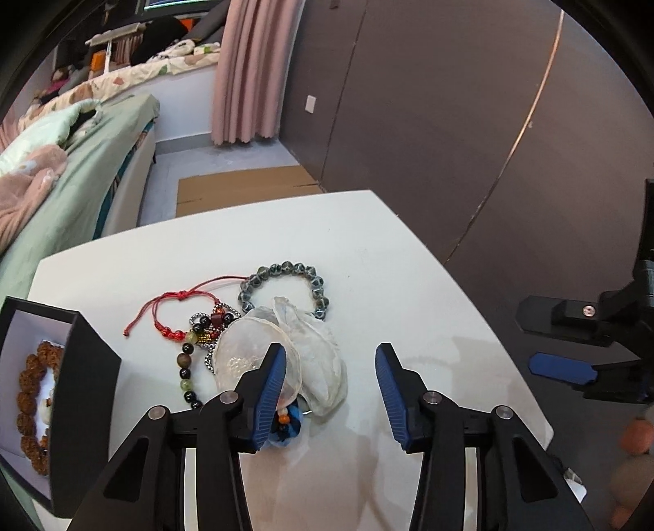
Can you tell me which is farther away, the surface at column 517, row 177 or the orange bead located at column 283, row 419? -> The surface at column 517, row 177
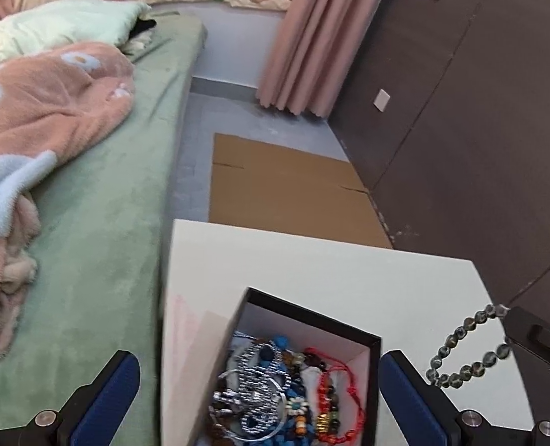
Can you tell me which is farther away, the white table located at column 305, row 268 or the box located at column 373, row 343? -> The white table
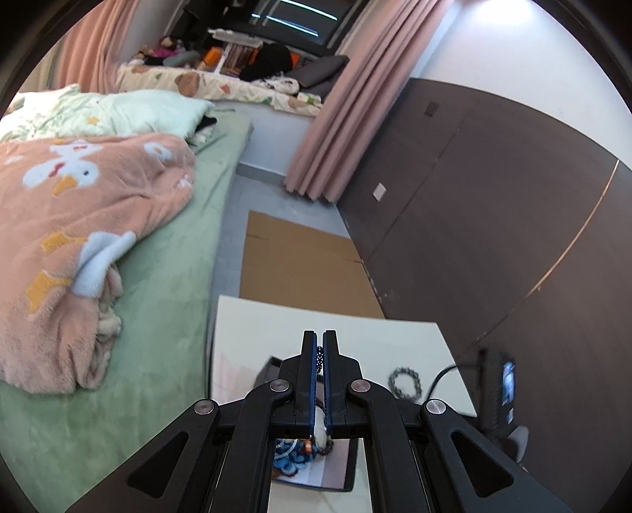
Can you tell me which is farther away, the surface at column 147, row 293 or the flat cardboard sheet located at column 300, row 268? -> The flat cardboard sheet located at column 300, row 268
